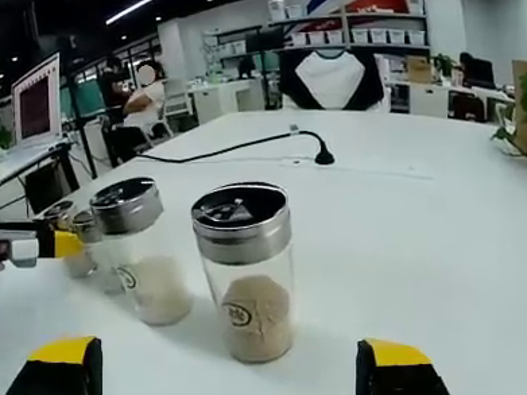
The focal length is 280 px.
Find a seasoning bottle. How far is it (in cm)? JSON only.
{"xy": [241, 223], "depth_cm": 13.9}
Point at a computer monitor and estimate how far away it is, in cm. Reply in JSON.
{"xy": [35, 90], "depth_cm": 63.3}
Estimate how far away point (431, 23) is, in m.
2.80
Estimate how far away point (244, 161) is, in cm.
58.5
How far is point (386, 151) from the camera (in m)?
0.52
